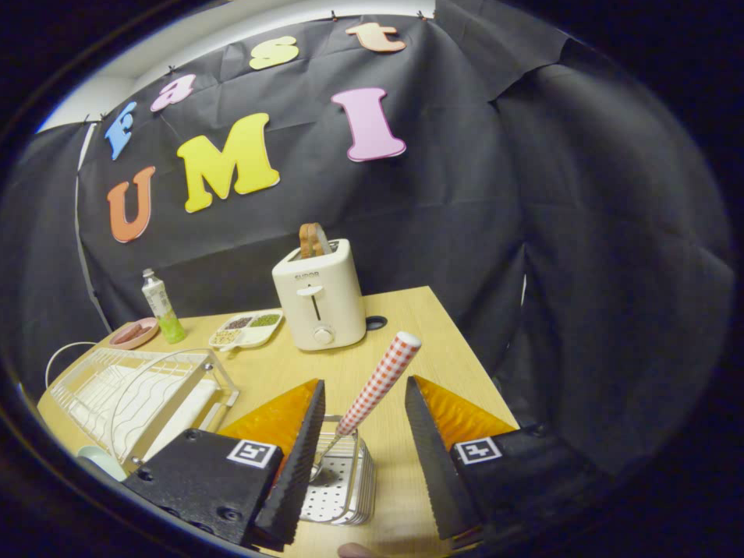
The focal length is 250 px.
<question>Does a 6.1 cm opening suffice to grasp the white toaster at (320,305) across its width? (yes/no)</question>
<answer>No</answer>
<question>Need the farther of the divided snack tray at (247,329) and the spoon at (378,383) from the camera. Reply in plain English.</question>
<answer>The divided snack tray lies farther out.</answer>
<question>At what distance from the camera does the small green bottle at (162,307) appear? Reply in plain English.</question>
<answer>Depth: 46.9 cm.</answer>
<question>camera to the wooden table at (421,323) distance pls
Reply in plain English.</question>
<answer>Depth: 47.4 cm.</answer>
